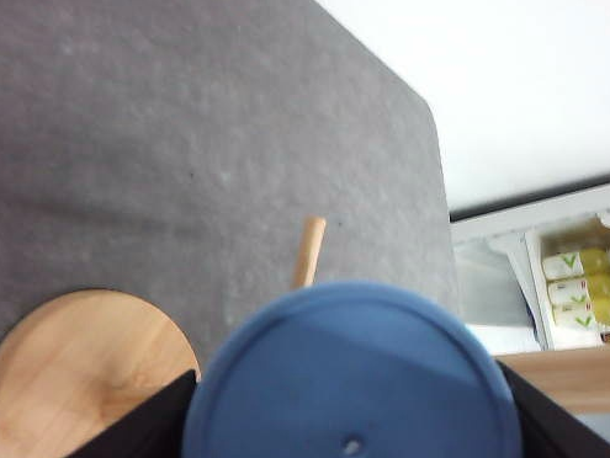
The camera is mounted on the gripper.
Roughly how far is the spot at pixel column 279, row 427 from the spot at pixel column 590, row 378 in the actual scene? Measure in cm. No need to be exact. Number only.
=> 15
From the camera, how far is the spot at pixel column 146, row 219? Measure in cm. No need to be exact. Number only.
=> 42
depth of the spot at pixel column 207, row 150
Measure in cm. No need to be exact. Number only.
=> 49
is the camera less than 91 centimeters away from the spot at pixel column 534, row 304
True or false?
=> false
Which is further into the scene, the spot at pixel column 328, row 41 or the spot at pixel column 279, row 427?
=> spot at pixel column 328, row 41
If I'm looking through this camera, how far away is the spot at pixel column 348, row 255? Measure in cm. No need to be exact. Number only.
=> 65
